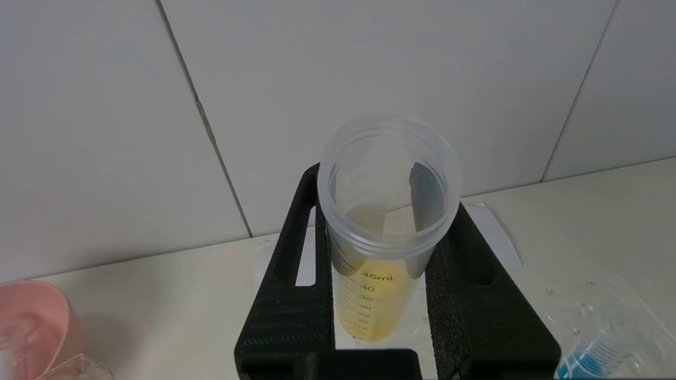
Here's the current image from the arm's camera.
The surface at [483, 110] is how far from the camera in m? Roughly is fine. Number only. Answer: 0.39
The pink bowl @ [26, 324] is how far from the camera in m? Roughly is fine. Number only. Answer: 0.37
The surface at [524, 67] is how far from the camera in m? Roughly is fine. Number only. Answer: 0.36
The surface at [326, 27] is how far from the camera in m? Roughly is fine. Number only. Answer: 0.31
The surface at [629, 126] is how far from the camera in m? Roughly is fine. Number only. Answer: 0.45
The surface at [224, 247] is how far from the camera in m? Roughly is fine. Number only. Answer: 0.46
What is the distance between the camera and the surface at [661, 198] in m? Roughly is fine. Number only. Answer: 0.46
